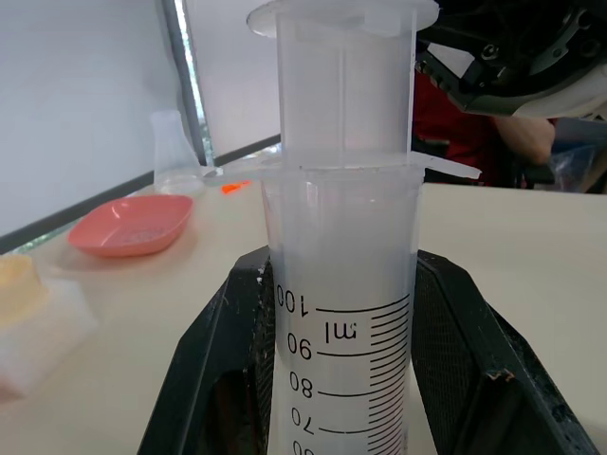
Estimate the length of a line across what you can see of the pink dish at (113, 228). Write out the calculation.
Actual size ≈ 15.2 cm
Edges: (70, 232), (186, 222)
Apparent size = sqrt((186 - 70)^2 + (232 - 222)^2) = 116 px
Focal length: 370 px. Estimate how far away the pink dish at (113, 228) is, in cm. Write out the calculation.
Depth = focal length * actual size / apparent size = 370 * 15.2 / 116 = 48.5 cm
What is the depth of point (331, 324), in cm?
7.7
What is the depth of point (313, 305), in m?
0.078
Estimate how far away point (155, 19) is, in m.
0.862
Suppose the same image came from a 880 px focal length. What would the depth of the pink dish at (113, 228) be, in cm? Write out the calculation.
Depth = focal length * actual size / apparent size = 880 * 15.2 / 116 = 115.3 cm
